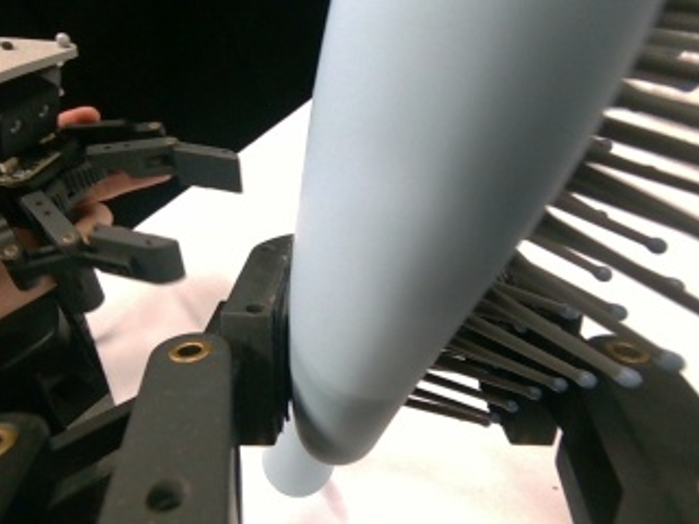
### Is point x=16, y=180 further back in the scene than point x=333, y=304?
Yes

### Compare point x=562, y=363 with point x=112, y=258: which one is closer to the camera? Answer in a sentence.
Of point x=112, y=258 and point x=562, y=363, the one nearer the lens is point x=562, y=363.

### What distance is point x=186, y=70 from the camera at? Answer in a sentence.
The z-distance from the camera to point x=186, y=70 is 1.030 m.

### Is point x=188, y=92 more in the foreground than point x=5, y=151?
No

